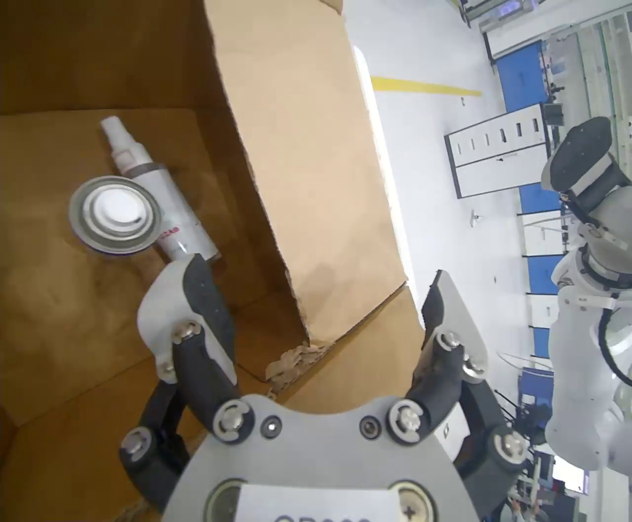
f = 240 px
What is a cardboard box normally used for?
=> Storing or shipping things.
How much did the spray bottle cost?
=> I can't tell its price from the photo.
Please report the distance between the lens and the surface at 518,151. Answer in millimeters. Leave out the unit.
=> 2086
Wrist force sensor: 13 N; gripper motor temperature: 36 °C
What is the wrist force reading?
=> The wrist force reading is 13 N.
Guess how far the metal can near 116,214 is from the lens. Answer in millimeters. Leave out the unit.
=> 121
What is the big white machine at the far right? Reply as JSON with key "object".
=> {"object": "robot arm"}
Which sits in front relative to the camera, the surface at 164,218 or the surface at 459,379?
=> surface at 459,379
